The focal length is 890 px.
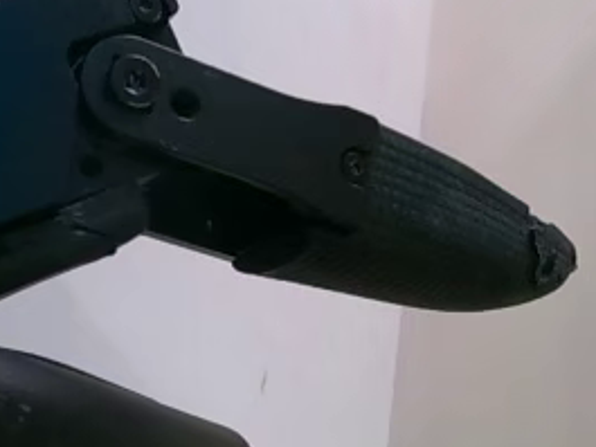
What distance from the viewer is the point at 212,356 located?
0.327m

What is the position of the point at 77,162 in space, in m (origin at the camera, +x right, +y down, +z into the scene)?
(-0.021, -0.006, 0.084)

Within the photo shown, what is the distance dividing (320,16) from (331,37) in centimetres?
1.5

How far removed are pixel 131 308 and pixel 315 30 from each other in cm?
18.6

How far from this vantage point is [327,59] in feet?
1.389

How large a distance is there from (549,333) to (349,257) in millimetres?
640

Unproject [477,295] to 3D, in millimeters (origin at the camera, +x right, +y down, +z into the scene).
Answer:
(21, 8, 108)

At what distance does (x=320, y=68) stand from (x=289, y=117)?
32.7 centimetres

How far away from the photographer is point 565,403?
0.685m

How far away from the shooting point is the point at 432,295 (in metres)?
0.106

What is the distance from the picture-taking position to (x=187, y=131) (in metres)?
0.087

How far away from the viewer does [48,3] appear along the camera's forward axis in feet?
0.279

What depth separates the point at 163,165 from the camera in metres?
0.089

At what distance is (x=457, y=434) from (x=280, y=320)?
0.371 m

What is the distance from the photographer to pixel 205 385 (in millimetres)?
320

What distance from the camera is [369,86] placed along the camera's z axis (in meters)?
0.477

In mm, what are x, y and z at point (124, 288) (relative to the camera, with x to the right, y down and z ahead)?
(-54, 20, 273)
